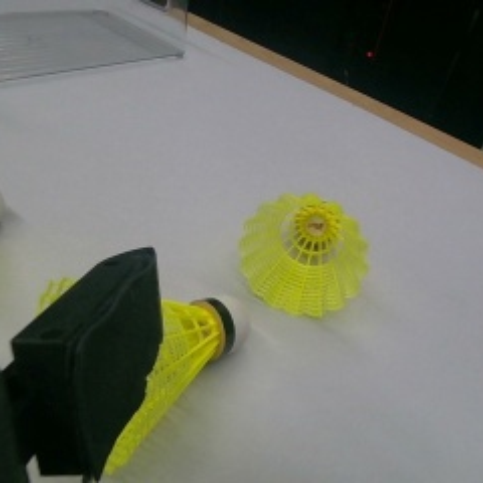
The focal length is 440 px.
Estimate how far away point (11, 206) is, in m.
0.243
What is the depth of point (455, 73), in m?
1.671
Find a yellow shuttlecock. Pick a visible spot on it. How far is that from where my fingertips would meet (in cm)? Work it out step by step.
Where the fingertips would meet: pixel (327, 267), depth ≈ 11.2 cm
Yellow shuttlecock: pixel (304, 246), depth ≈ 26.1 cm
Ahead = object depth - fingertip depth = 26.1 - 11.2 = 14.9 cm
Right of the fingertips ≈ -0.2 cm
Down from the fingertips ≈ -0.3 cm
Distance = sqrt(ahead^2 + right^2 + down^2) = sqrt(14.9^2 + (-0.2)^2 + (-0.3)^2) = 14.9 cm
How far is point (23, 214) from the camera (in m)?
0.240
